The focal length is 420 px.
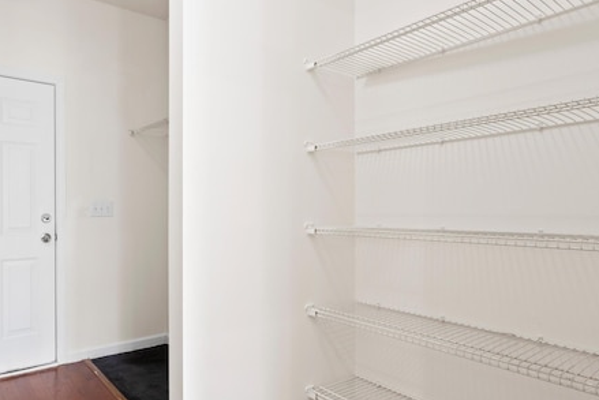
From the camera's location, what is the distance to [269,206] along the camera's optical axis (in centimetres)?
169

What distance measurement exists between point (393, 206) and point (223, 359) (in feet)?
3.14

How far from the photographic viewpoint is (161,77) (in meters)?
3.48

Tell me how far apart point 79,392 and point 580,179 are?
278cm

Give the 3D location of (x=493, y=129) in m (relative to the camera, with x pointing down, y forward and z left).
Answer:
(-0.25, 1.55, -0.68)

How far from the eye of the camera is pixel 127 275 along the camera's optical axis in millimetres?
3242

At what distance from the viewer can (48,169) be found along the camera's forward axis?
2883 millimetres

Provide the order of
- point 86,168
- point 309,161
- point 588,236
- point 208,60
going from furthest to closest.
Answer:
point 86,168
point 309,161
point 208,60
point 588,236

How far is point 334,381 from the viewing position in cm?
191

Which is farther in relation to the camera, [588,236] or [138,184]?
[138,184]

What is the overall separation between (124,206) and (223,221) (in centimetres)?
203

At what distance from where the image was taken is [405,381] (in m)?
1.80

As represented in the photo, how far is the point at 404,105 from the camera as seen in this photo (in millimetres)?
1833

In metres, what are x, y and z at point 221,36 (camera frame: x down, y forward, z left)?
(-0.61, 1.56, 0.29)

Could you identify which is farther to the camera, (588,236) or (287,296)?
(287,296)

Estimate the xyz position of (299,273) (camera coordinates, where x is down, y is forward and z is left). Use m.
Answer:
(0.32, 1.78, 0.00)

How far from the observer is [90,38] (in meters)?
3.11

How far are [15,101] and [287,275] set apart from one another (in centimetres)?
239

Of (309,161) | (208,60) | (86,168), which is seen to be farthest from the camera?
(86,168)

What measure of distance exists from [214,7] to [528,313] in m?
1.54

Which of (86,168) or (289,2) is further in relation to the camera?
(86,168)

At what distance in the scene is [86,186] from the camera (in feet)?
10.0

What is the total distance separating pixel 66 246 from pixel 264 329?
2041mm
